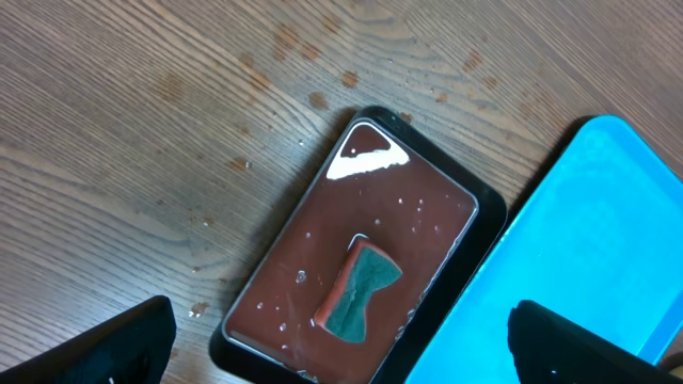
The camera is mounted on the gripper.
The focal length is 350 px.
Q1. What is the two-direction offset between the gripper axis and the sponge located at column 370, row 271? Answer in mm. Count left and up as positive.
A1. (-28, -151)

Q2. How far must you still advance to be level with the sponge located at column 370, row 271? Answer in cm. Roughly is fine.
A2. 21

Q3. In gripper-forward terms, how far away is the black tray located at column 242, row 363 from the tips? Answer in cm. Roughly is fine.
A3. 15

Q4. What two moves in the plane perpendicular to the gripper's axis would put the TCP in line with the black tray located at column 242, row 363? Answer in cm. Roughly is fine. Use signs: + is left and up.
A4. (9, -21)

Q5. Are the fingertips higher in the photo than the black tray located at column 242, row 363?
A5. yes

